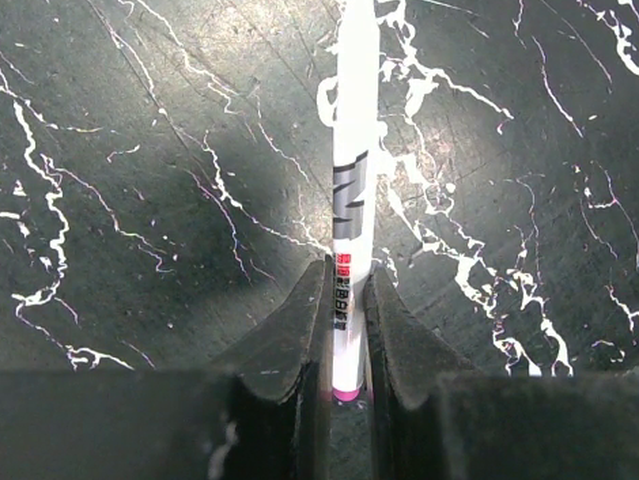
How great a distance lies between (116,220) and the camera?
0.217 meters

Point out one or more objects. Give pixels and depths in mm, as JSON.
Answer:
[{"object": "white pen", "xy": [355, 139], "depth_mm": 112}]

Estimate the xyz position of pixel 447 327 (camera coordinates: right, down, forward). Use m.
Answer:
(0.062, 0.041, 0.254)

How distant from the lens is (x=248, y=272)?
0.758 ft

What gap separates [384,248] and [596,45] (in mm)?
138

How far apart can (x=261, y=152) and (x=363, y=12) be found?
124 millimetres

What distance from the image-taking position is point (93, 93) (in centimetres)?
20.5

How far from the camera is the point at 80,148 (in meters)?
0.209

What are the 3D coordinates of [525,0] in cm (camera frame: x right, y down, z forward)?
(9.2, -10.7, 22.6)

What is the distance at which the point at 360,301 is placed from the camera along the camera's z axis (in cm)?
12.7

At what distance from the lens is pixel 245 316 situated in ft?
0.770

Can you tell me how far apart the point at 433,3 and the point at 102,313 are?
0.619 feet

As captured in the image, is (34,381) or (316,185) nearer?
(34,381)

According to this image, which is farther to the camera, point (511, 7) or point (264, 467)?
point (511, 7)

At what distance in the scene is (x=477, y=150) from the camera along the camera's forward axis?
237 mm

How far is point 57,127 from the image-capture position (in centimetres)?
20.6

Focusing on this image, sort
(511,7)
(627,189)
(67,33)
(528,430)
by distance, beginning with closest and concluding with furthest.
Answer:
(528,430) < (67,33) < (511,7) < (627,189)

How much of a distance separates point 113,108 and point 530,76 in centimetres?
17.9
